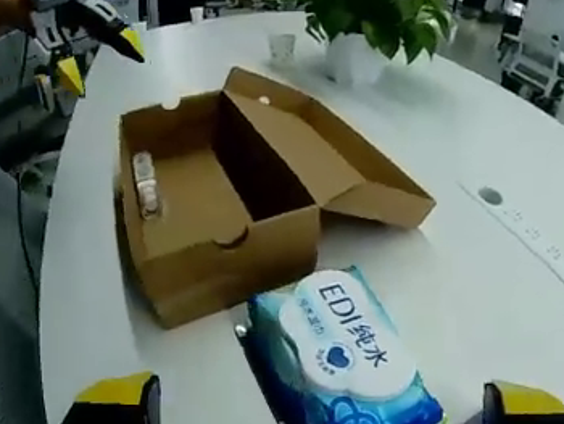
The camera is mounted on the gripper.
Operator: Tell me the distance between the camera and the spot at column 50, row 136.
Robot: 1969 mm
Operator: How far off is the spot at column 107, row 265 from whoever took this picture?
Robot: 341 mm
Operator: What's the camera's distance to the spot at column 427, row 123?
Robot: 607 mm
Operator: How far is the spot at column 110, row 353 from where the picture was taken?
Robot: 263 mm
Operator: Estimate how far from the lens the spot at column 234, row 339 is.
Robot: 280 mm
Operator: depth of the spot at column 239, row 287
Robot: 291 mm
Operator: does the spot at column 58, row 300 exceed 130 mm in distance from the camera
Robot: yes
